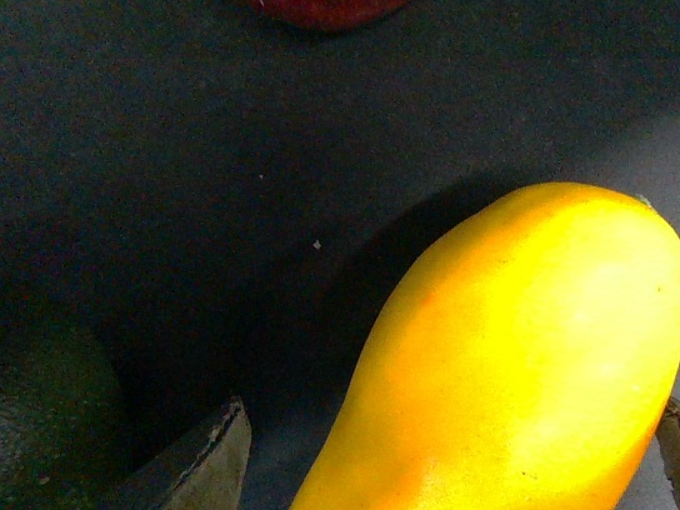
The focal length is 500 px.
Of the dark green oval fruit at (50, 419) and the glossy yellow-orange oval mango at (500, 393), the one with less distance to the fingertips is the glossy yellow-orange oval mango.
